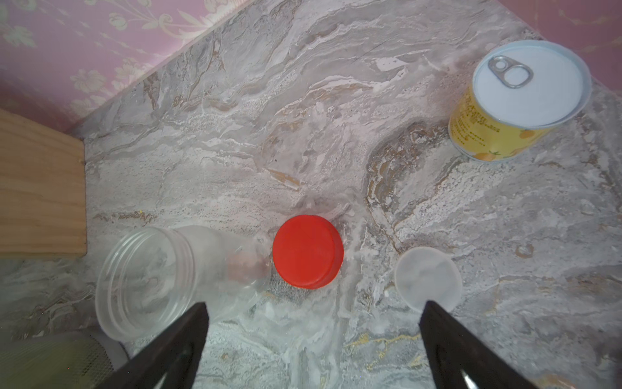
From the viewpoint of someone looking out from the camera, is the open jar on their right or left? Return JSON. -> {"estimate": "left"}
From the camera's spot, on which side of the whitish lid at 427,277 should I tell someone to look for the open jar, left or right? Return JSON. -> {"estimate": "left"}
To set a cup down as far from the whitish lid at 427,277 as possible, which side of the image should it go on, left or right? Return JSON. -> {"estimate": "left"}
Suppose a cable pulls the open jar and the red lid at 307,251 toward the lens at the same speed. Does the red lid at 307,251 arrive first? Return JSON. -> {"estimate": "no"}
